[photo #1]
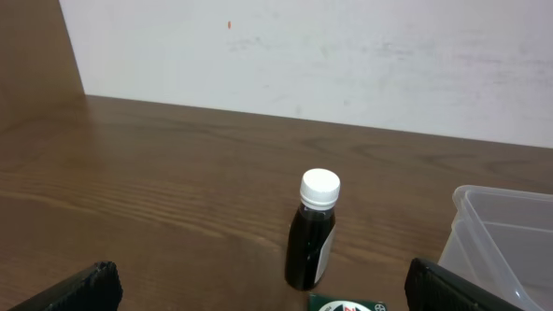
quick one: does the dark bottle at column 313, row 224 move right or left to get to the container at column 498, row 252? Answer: Right.
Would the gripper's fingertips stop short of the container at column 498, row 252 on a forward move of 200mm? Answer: No.
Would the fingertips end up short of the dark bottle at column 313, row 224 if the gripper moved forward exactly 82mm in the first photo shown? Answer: Yes.
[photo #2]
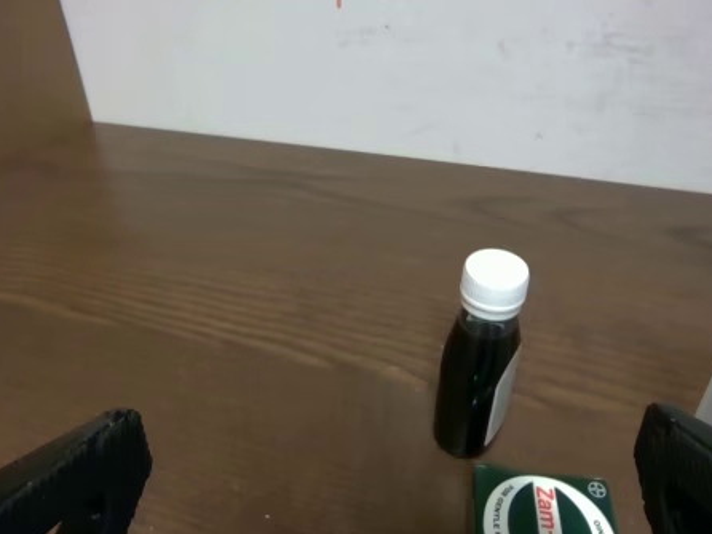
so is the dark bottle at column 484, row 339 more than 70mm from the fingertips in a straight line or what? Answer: Yes.
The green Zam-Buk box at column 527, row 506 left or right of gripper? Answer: Right.
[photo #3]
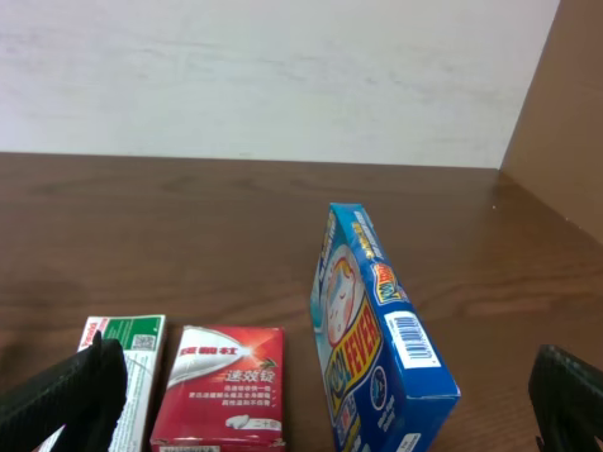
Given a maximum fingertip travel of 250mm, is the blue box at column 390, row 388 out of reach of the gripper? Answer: No.
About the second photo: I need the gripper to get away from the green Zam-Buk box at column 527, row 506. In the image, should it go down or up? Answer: Up.
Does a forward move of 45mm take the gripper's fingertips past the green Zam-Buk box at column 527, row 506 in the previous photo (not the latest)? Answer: No.
